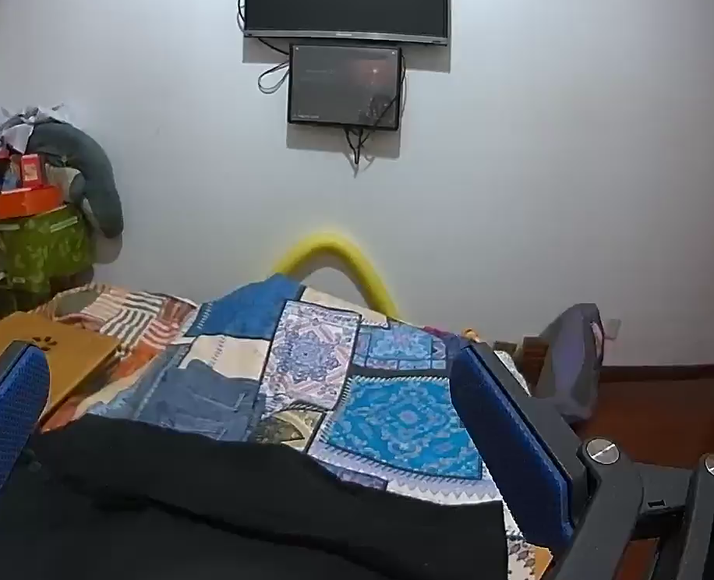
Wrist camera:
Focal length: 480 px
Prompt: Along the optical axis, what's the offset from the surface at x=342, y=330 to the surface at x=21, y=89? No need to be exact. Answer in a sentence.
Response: The surface at x=21, y=89 sits deeper in the scene than the surface at x=342, y=330, by 62 centimetres.

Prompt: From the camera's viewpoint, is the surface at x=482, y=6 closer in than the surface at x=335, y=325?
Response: no

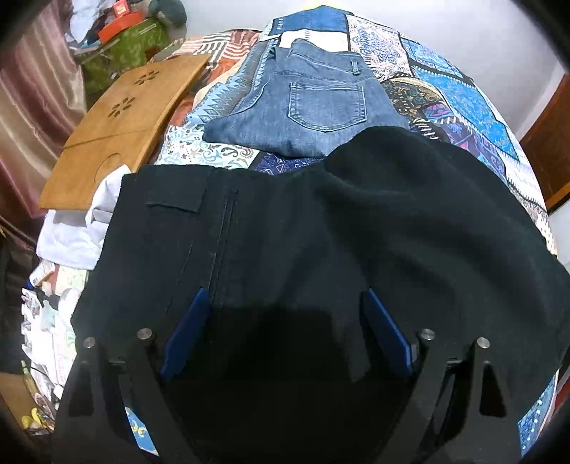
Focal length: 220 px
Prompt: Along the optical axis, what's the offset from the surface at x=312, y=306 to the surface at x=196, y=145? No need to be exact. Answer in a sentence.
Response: The surface at x=196, y=145 sits deeper in the scene than the surface at x=312, y=306, by 10 centimetres.

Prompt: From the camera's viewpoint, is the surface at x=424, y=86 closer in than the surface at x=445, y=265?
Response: no

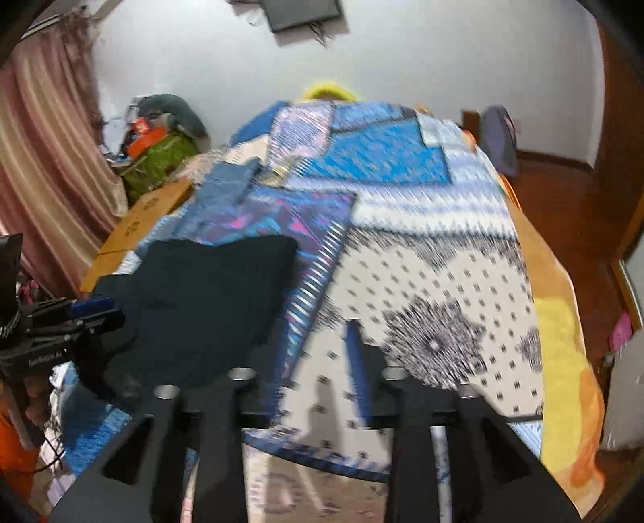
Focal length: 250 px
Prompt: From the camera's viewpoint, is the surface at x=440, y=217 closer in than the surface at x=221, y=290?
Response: no

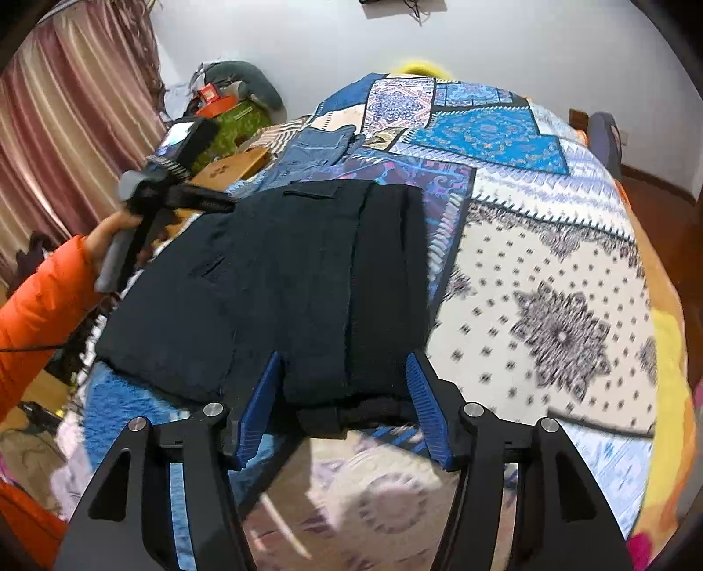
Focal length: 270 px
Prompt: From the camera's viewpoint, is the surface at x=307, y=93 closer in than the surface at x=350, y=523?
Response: no

